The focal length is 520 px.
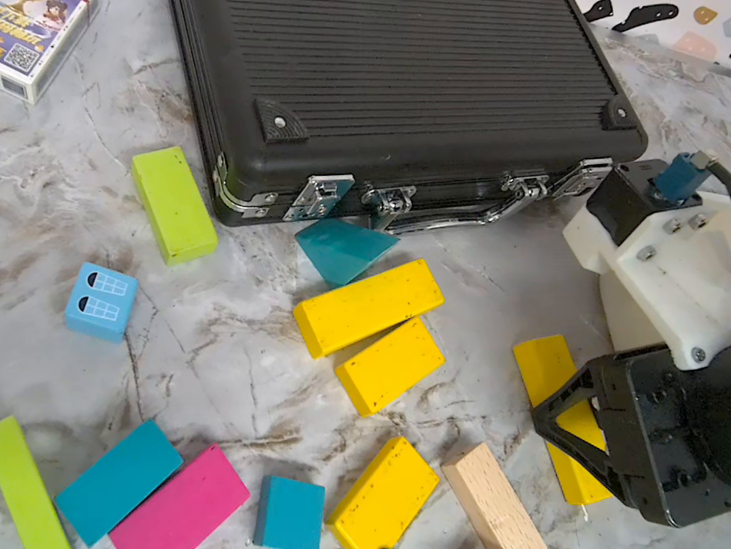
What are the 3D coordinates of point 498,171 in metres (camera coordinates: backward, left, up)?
(-0.343, -0.075, 0.058)

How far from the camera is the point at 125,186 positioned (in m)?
0.275

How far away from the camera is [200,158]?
12.01 inches

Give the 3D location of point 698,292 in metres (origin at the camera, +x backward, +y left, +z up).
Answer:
(-0.270, -0.141, -0.008)

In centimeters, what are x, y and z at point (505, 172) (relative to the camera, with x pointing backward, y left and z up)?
(-35.0, -8.1, 5.9)

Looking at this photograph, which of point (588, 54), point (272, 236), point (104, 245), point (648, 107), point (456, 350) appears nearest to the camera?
point (104, 245)

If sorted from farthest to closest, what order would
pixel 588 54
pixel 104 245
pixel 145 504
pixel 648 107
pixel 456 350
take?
1. pixel 648 107
2. pixel 588 54
3. pixel 456 350
4. pixel 104 245
5. pixel 145 504

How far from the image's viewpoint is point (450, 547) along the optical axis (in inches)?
11.48

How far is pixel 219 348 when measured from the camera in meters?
0.268

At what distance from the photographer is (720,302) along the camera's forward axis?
269 mm

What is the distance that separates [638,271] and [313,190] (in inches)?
6.17

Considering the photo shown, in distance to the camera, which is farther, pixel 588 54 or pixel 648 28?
pixel 648 28

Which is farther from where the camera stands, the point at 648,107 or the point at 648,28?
the point at 648,28

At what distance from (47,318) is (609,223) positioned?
0.282 m

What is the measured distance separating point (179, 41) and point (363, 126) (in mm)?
144

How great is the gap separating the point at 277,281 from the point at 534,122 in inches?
7.38

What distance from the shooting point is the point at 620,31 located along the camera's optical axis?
2.031ft

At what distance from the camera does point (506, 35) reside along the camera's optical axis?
37.9 cm

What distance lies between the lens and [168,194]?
0.270m

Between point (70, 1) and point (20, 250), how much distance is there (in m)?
0.149

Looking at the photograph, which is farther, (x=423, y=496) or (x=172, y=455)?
(x=423, y=496)

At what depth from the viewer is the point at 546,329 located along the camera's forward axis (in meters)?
0.383

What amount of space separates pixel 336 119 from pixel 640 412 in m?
0.186
